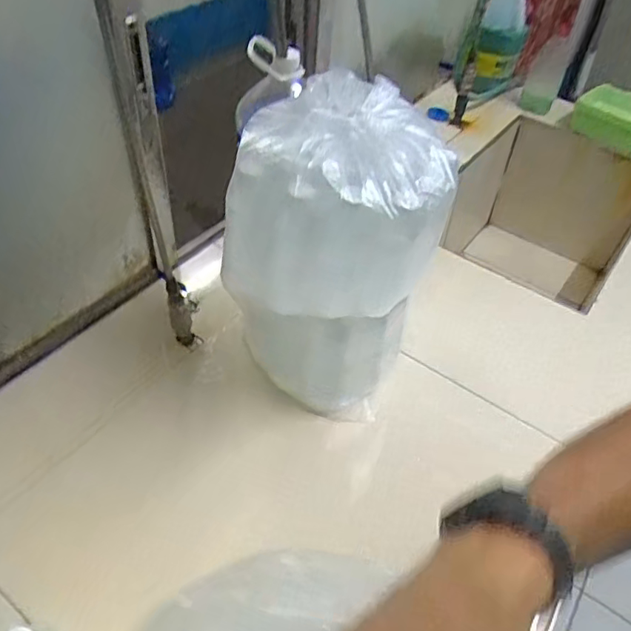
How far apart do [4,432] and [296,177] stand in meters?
0.60

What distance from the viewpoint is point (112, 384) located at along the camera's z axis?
0.92 meters

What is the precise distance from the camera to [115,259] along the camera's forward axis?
0.94m

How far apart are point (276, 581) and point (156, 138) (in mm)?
711

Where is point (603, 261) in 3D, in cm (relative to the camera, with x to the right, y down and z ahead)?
(102.5, -19.1, 203.0)

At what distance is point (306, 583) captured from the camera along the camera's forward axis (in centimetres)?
39.1

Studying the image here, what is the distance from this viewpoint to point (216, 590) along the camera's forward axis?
350 mm

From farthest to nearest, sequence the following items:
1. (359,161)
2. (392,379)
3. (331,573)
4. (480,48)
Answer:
(480,48) → (392,379) → (359,161) → (331,573)

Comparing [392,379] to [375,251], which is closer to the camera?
[375,251]

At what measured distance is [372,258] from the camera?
0.66 metres

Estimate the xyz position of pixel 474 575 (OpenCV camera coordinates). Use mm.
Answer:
(75, 122, 268)

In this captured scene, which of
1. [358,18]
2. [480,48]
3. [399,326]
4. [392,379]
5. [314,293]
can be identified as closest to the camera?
[314,293]

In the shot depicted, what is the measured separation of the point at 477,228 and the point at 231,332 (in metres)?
1.33

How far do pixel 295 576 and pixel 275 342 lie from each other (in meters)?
0.41

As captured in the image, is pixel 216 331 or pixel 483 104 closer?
pixel 216 331

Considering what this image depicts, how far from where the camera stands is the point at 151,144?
0.88m

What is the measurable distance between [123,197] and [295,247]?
35.0cm

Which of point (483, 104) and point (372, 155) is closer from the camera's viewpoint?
point (372, 155)

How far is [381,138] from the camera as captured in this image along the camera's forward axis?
630 mm

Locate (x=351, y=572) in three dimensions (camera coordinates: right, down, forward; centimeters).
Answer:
(2.6, 18.4, 40.7)

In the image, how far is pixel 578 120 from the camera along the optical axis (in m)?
1.62

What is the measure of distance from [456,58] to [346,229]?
117.8 centimetres

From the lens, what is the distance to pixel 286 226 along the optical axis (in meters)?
0.63
